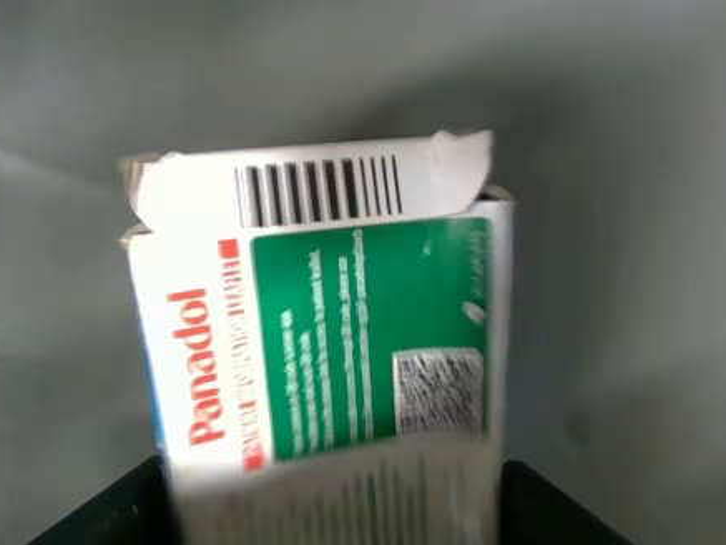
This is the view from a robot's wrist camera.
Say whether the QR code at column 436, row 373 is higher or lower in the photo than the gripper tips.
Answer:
higher
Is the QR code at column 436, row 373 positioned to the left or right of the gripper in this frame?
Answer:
right
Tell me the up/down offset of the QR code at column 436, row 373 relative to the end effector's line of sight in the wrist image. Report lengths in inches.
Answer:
1.2 inches up
